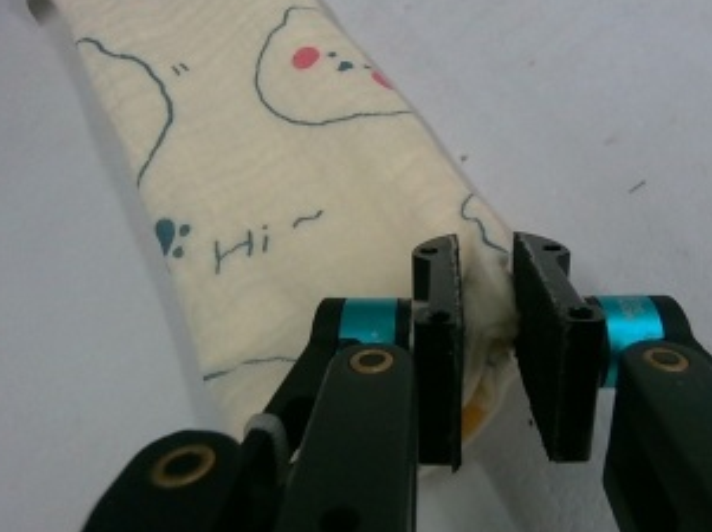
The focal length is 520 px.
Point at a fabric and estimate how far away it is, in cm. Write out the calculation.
Pixel: (294, 176)
Edges: (161, 246), (431, 138)
Size in pixels = sqrt((431 - 161)**2 + (246 - 138)**2) = 291 px
Actual size ~ 7.0 cm
Depth = focal length * actual size / size in pixels = 520 * 7.0 / 291 = 12.5 cm
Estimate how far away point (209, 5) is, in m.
0.170
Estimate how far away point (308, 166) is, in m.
0.127
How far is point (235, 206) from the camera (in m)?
0.125
